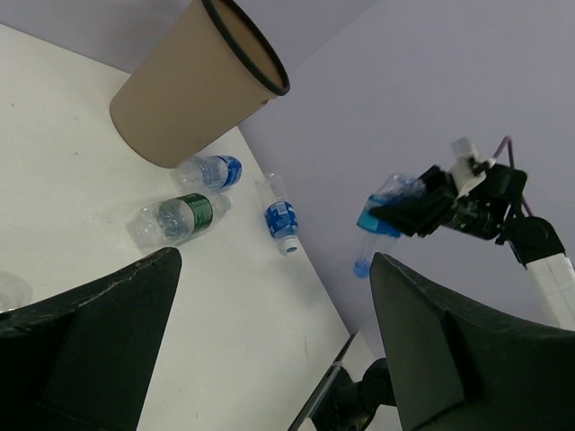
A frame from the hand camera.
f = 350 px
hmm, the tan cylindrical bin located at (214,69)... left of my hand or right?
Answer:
Left.
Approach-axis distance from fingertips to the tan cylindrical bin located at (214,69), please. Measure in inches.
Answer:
~15.3 in.
